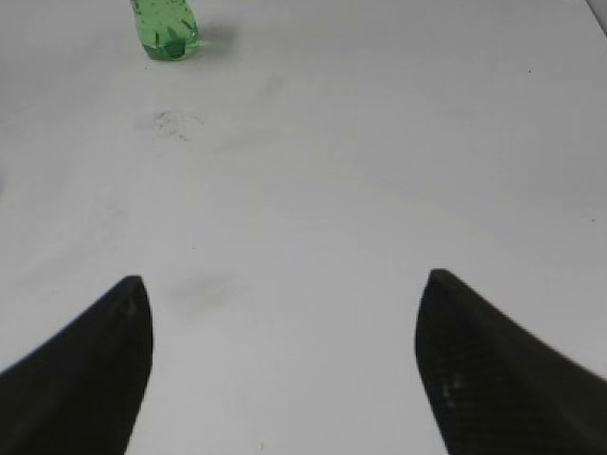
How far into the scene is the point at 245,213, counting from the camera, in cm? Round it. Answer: The point at 245,213 sits about 42 cm away.
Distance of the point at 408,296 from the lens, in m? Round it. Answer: Approximately 0.37 m.
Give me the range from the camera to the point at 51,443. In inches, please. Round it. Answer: Estimated at 3 in.
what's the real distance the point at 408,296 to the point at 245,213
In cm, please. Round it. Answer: Best guess: 14 cm.
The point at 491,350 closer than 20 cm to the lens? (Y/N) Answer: Y
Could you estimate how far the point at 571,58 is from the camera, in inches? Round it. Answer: 20 in, roughly.
